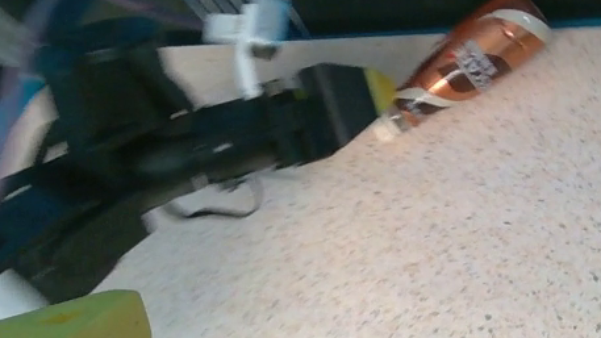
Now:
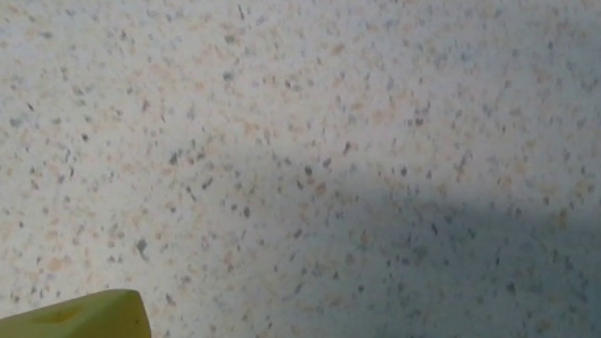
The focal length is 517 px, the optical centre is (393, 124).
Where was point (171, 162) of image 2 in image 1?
out of view
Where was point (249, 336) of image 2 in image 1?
out of view
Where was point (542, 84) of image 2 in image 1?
out of view
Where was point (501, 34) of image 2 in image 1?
out of view
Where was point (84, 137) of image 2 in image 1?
out of view
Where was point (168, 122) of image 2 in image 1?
out of view
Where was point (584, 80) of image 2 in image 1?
out of view
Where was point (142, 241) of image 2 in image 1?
out of view
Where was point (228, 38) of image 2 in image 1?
out of view
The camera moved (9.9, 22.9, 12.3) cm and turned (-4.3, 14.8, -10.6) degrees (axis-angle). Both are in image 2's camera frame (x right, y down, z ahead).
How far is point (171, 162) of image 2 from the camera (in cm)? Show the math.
Match in image 1: out of view, so can't triangulate
Depth ≈ 18.0 cm
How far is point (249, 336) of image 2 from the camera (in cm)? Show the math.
Match in image 1: out of view, so can't triangulate
Depth ≈ 15.5 cm
